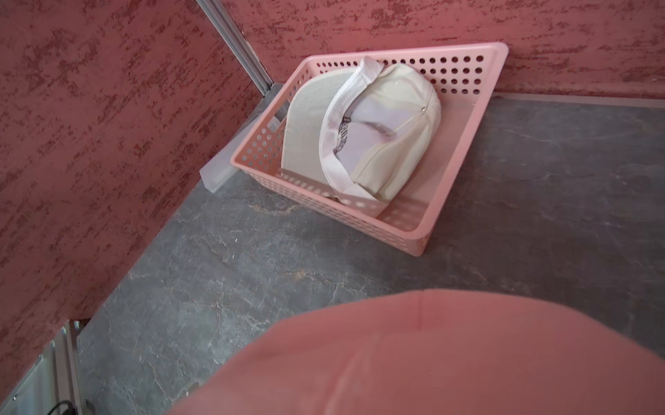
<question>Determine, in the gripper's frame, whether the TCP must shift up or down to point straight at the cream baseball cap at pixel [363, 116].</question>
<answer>Move the gripper up.</answer>
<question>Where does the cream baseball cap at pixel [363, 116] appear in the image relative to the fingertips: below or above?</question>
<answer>The cream baseball cap at pixel [363, 116] appears above the fingertips in the image.</answer>
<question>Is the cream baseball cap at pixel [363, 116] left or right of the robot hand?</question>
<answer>Easy: right.</answer>
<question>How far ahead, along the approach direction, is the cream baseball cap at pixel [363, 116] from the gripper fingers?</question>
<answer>32.7 cm more.</answer>
